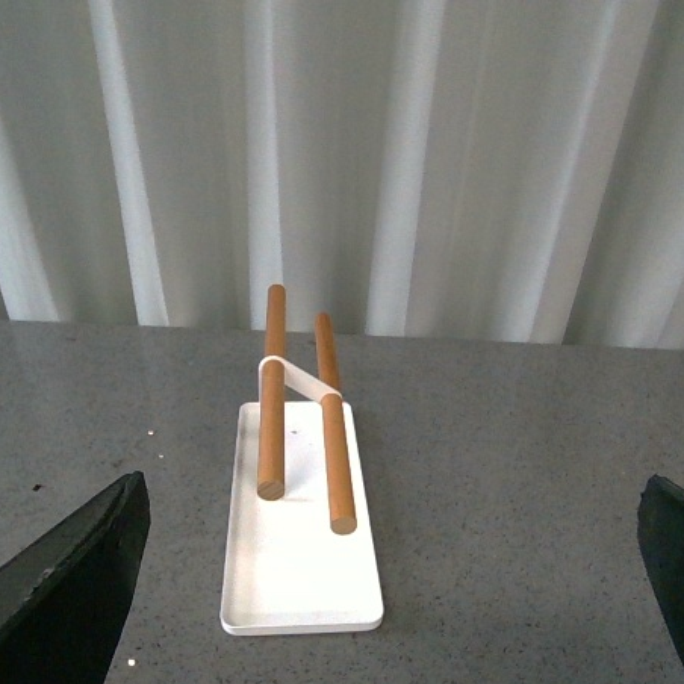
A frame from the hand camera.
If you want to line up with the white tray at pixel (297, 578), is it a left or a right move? left
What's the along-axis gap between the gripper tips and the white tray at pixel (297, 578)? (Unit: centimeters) 21.2 centimeters
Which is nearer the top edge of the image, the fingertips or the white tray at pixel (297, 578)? the fingertips
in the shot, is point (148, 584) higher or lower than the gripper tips lower
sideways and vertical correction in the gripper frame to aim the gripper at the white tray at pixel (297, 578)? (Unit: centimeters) 3.3 centimeters to the left; 26.3 centimeters down
